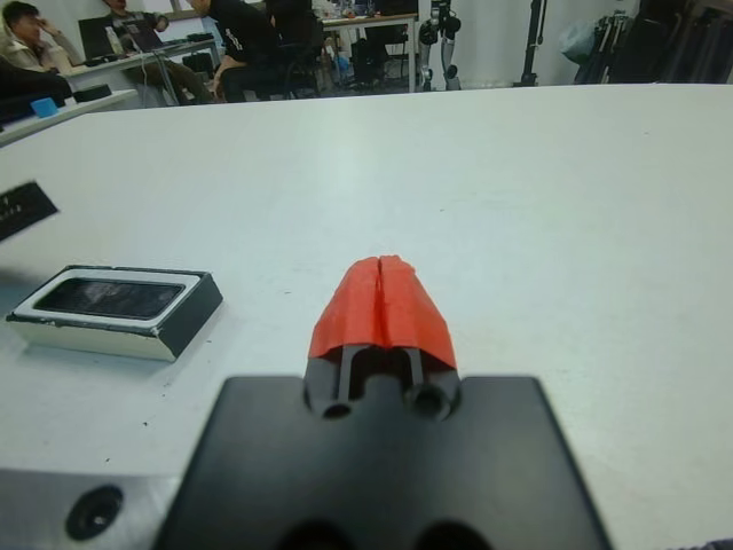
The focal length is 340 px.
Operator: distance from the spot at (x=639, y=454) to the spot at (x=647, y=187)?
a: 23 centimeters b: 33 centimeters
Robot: a
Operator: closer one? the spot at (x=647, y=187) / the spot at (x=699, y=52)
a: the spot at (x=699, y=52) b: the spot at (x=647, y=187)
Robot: b
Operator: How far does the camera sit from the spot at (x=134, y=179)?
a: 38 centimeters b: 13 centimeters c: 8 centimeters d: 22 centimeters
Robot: a
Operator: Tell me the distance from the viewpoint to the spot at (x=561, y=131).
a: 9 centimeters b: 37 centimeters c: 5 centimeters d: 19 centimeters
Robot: b
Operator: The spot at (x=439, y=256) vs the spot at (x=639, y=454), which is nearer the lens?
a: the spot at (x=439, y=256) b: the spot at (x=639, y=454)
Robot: b
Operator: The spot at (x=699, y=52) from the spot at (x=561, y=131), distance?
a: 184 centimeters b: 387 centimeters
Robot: a
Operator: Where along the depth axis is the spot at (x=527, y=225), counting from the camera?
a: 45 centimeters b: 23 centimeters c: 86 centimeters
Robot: b
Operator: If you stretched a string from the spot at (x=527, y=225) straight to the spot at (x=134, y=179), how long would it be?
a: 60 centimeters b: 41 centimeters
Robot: b
